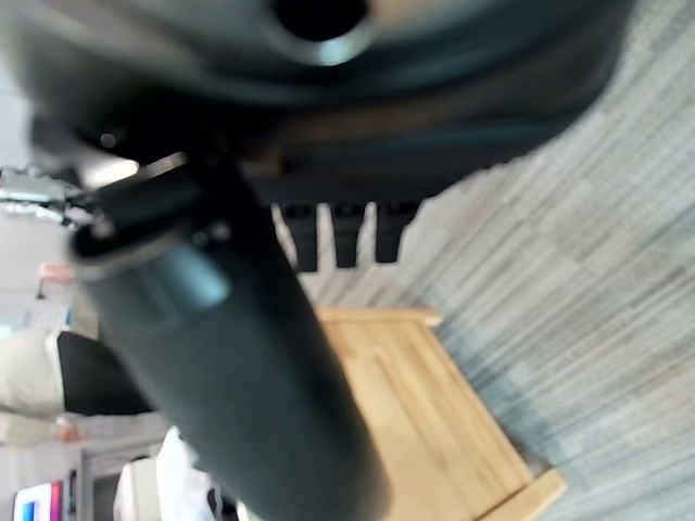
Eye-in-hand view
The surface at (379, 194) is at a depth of 8 cm.
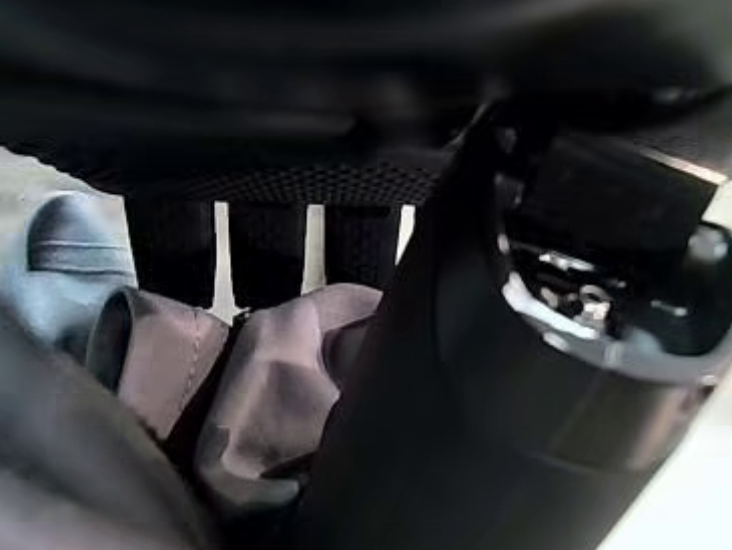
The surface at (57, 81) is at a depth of 6 cm.
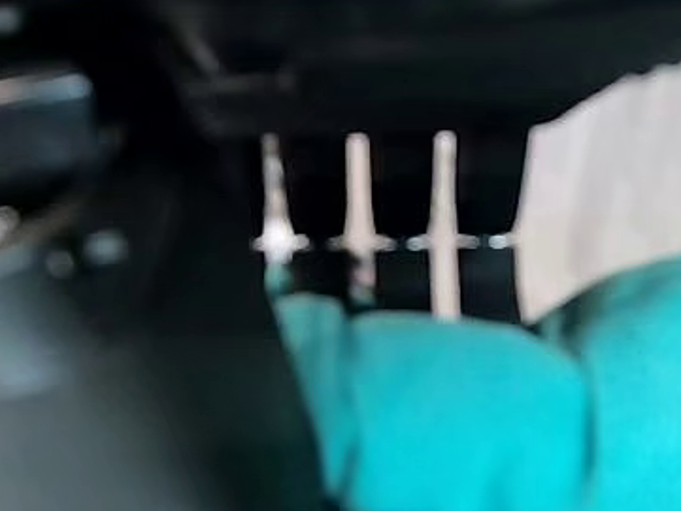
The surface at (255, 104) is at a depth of 8 cm.
